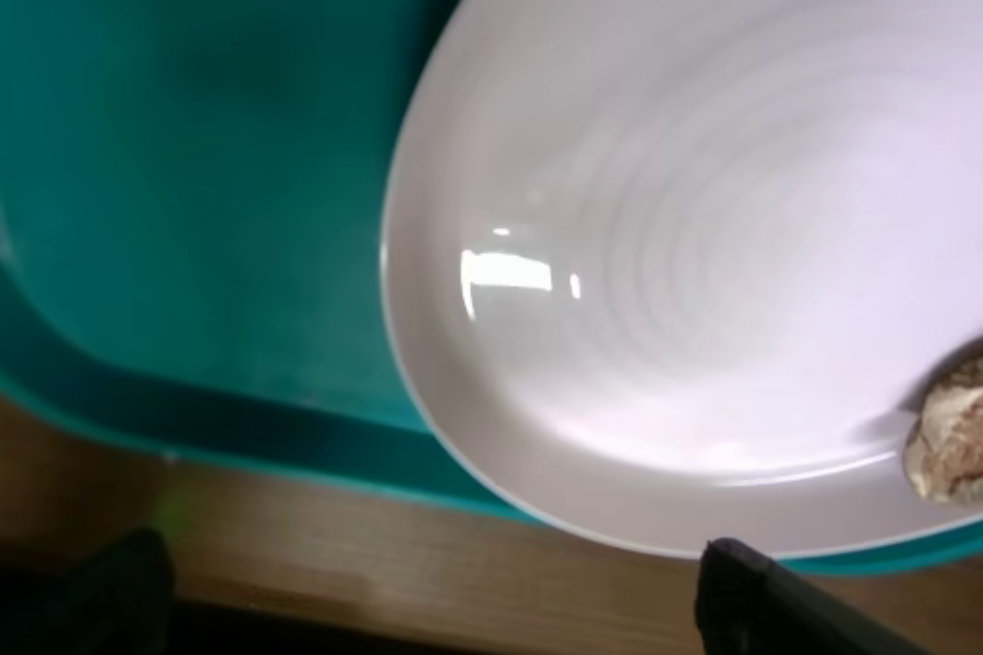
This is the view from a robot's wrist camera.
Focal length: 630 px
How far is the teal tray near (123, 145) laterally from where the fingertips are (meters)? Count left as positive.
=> 0.068
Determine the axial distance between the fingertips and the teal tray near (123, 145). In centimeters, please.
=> 7.1
